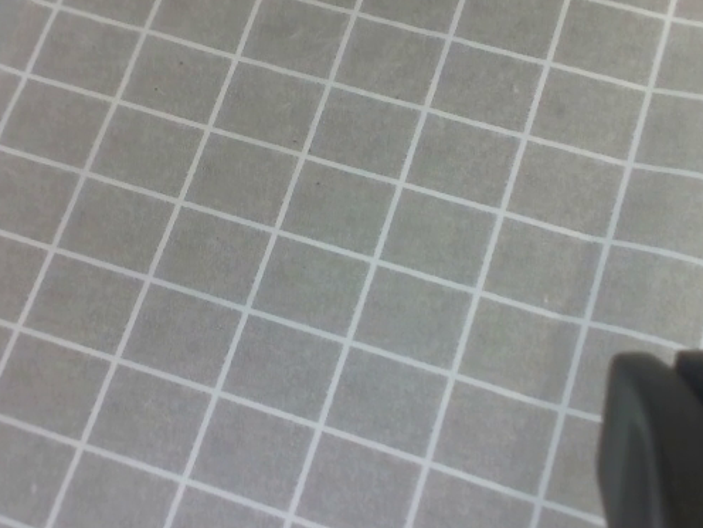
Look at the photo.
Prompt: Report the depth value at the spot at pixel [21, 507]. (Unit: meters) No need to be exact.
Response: About 0.37 m.

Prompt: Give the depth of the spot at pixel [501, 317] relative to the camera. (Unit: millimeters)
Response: About 379 mm.

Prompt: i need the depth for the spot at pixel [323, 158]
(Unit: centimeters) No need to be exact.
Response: About 40 cm.

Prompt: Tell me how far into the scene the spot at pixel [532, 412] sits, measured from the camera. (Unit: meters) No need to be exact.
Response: About 0.37 m.

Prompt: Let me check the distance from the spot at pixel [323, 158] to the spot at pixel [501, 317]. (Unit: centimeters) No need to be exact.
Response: About 11 cm.

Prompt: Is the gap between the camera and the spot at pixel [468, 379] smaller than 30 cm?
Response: No.

